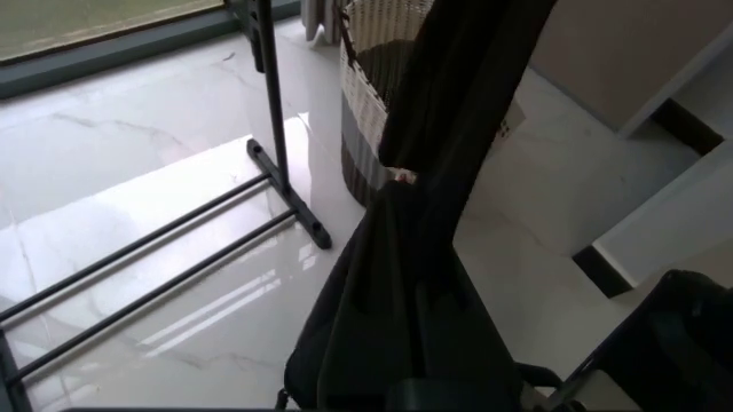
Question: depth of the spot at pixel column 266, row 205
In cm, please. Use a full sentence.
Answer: The camera sees the spot at pixel column 266, row 205 at a depth of 103.2 cm.

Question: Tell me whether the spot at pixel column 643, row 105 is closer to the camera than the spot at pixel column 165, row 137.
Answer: no

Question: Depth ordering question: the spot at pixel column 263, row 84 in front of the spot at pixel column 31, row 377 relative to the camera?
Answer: no

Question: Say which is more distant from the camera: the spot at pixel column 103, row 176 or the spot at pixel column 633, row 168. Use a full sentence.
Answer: Between the spot at pixel column 103, row 176 and the spot at pixel column 633, row 168, the greater distance from the camera belongs to the spot at pixel column 633, row 168.

